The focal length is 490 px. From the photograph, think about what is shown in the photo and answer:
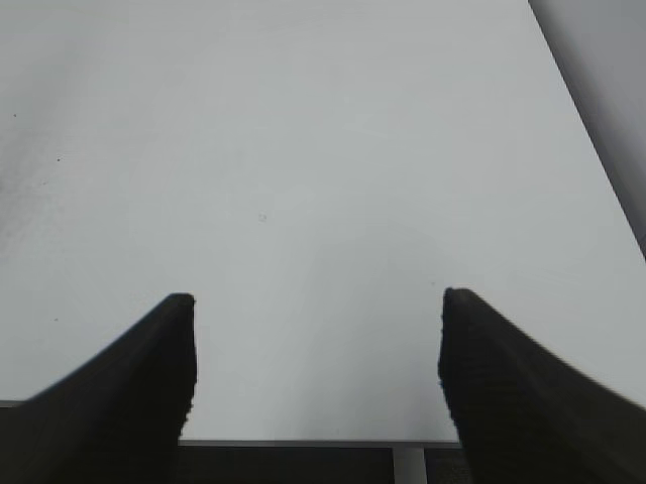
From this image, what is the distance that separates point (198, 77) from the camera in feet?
1.556

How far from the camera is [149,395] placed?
9.0 centimetres

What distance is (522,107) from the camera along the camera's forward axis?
17.45 inches

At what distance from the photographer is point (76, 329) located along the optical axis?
0.341 meters

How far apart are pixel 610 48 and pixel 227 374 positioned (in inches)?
17.85

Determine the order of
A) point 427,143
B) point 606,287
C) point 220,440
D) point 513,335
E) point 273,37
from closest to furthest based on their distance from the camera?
point 513,335, point 220,440, point 606,287, point 427,143, point 273,37

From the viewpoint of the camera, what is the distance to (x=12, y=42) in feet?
1.670

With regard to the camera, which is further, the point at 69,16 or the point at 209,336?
the point at 69,16

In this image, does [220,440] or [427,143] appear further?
[427,143]

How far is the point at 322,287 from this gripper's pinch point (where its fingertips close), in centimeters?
23.3

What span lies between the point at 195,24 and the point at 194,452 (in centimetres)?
41.0

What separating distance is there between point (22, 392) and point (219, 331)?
12.6 cm

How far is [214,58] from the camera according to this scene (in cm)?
48.8

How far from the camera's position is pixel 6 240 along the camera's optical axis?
0.381 m

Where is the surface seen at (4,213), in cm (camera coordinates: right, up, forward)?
(-25.4, 0.8, 39.5)

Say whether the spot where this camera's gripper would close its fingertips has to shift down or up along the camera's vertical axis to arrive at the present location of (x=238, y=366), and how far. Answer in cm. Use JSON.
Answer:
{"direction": "down", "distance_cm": 6.8}

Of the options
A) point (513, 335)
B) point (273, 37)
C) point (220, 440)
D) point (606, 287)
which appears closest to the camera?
point (513, 335)

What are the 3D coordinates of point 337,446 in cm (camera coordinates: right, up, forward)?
(0.7, -13.4, 29.8)

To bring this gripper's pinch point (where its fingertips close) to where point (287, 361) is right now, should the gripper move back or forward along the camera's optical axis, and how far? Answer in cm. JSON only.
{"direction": "forward", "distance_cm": 20.4}

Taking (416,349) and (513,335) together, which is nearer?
(513,335)

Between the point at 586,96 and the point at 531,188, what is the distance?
0.175 m

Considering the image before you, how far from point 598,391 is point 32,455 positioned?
8.0 centimetres

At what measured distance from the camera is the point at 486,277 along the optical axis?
35.4 cm

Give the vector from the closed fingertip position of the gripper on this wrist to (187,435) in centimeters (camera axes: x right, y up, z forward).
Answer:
(-8.2, -10.3, 18.0)

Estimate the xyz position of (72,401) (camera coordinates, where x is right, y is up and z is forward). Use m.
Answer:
(-0.038, -0.027, 0.075)

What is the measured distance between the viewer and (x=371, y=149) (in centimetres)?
42.1

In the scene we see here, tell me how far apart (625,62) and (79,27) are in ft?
1.762
